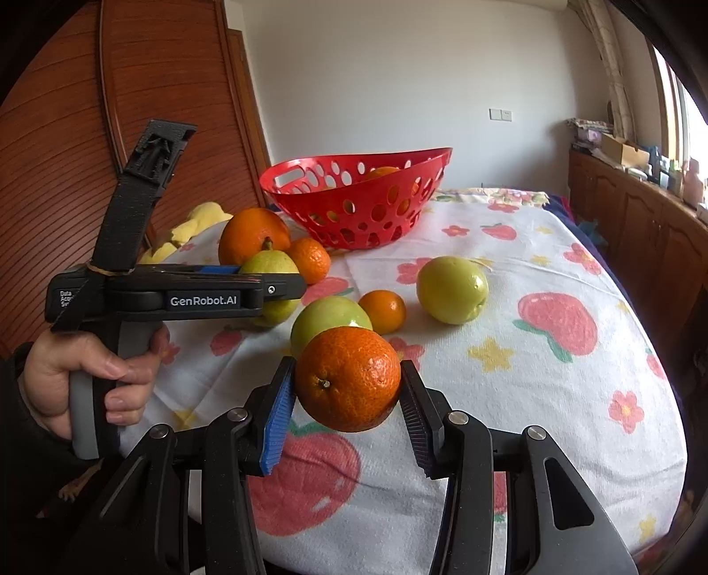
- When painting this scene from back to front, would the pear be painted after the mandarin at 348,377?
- No.
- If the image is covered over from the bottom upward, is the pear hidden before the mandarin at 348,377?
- No.
